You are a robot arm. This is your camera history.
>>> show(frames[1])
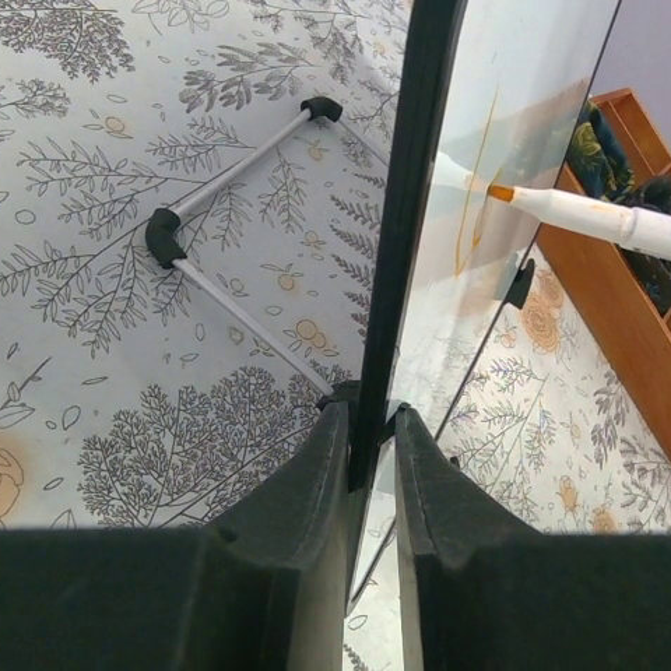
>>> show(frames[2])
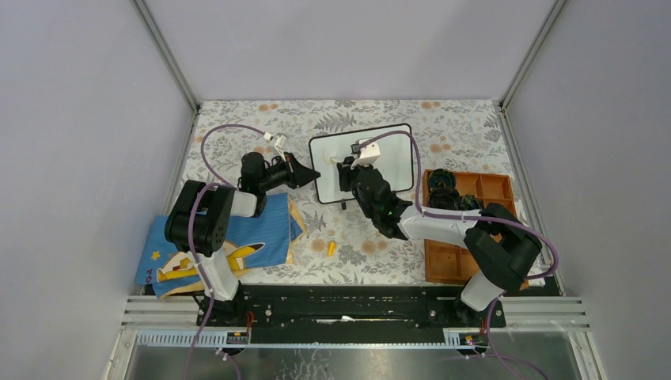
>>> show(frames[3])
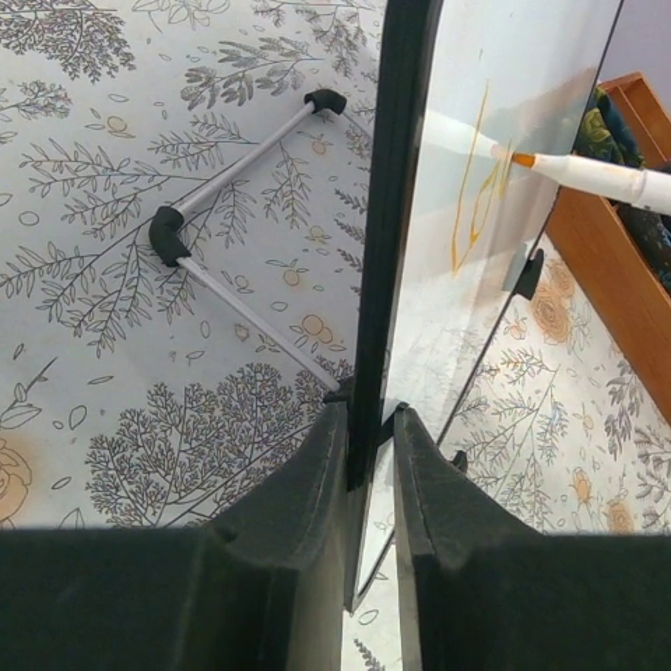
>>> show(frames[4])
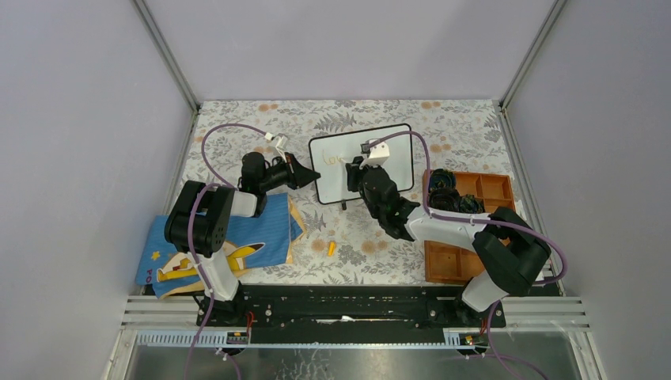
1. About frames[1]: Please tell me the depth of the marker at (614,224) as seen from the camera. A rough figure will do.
~14 centimetres
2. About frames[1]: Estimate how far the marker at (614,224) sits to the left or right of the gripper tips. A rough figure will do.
right 6 centimetres
